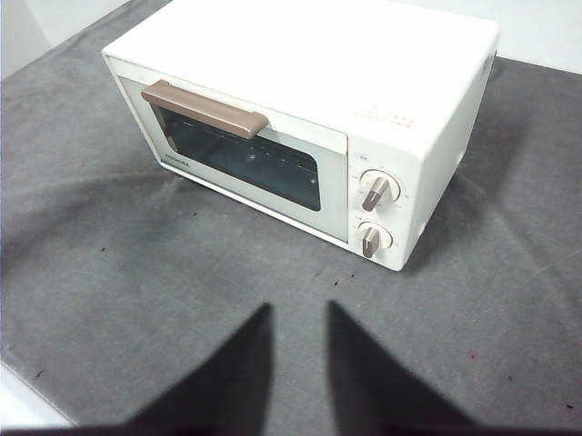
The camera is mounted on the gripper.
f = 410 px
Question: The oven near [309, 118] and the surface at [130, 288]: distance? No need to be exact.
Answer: 31 cm

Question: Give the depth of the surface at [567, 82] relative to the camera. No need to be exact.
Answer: 65 cm

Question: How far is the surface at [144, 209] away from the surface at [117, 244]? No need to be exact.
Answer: 6 cm

